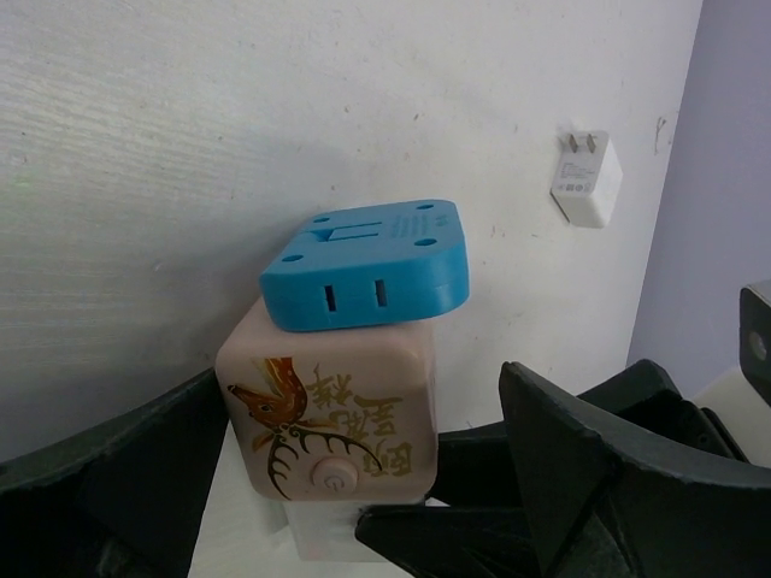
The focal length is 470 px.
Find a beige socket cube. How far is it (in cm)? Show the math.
Location: (330, 408)
Endpoints: (224, 399), (431, 402)
Size in pixels = √((431 - 224)² + (402 - 399)²) = 207 px
Real size ≈ 5.4 cm
Distance from the camera = focal length × real size / size in pixels = 470 × 5.4 / 207 = 12.3 cm
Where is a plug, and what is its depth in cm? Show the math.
Location: (587, 180)
Endpoints: (575, 225), (600, 131)
Size in pixels = √((600 - 575)² + (225 - 131)²) = 97 px
Real size ≈ 7.3 cm
Distance from the camera = focal length × real size / size in pixels = 470 × 7.3 / 97 = 35.4 cm
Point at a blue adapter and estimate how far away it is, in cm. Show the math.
Location: (383, 264)
Endpoints: (260, 280), (465, 253)
Size in pixels = √((465 - 260)² + (280 - 253)²) = 207 px
Real size ≈ 5.1 cm
Distance from the camera = focal length × real size / size in pixels = 470 × 5.1 / 207 = 11.6 cm
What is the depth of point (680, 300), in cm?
67.5
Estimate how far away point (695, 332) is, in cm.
66.3
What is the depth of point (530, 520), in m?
0.12
